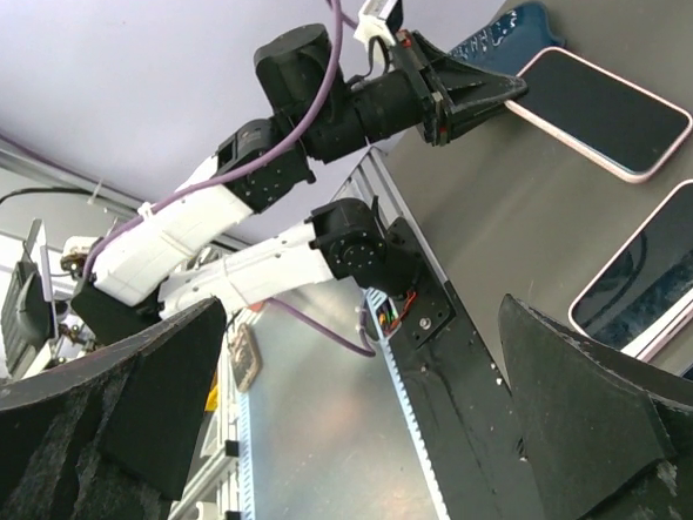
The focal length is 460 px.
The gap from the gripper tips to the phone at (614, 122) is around 36.6 cm.
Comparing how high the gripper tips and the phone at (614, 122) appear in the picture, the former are lower.
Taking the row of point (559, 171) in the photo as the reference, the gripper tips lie below it.
